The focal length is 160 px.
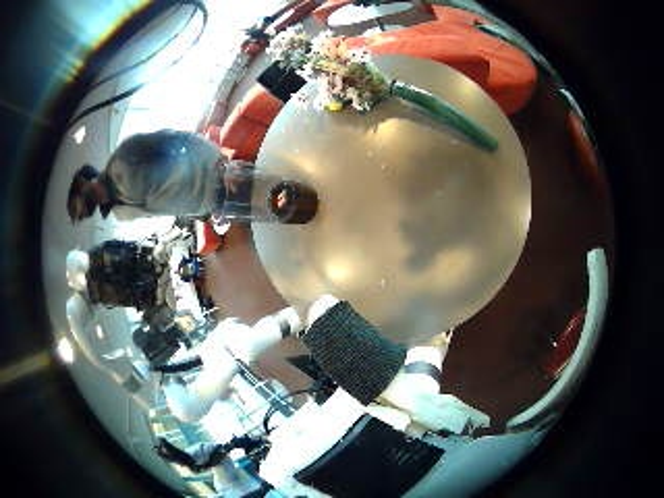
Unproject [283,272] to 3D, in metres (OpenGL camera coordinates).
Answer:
(-0.156, -0.100, -0.547)

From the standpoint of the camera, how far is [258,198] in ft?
0.979

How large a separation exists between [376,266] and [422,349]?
0.770ft

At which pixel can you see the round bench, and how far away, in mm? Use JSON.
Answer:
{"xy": [416, 229], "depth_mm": 289}

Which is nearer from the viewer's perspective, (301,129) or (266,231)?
(301,129)

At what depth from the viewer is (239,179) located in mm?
259

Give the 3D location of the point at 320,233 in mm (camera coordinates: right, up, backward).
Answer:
(-17, 32, -433)

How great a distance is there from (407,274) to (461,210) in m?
0.169

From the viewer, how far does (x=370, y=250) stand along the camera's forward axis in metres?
0.353

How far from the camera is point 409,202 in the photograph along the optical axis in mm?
291

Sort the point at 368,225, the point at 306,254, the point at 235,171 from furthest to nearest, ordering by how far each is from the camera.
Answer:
the point at 306,254, the point at 368,225, the point at 235,171

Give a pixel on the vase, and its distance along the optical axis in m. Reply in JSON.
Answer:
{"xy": [291, 204], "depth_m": 0.362}

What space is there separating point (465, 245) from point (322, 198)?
1.162 ft

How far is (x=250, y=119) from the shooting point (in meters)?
1.111

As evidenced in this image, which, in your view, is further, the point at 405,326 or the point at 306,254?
the point at 306,254

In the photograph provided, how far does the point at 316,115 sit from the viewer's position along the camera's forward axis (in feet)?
1.309

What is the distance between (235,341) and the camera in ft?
1.318

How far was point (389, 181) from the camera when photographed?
31.2 cm

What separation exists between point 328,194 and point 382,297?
293 mm
